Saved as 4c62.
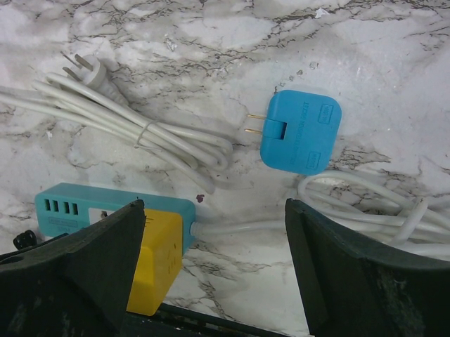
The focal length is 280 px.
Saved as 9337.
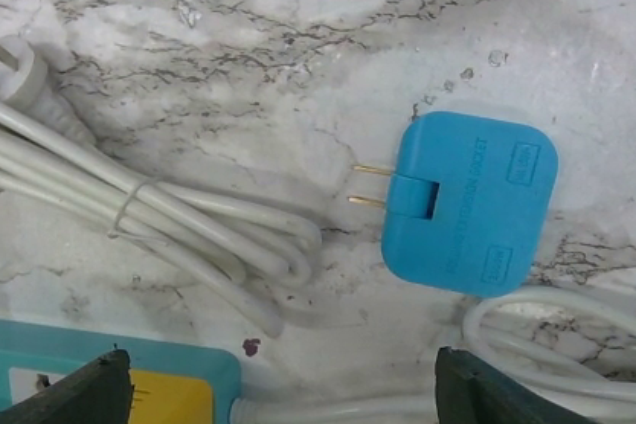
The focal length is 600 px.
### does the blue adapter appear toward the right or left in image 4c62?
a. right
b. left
a.

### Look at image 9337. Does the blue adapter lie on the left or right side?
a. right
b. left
a.

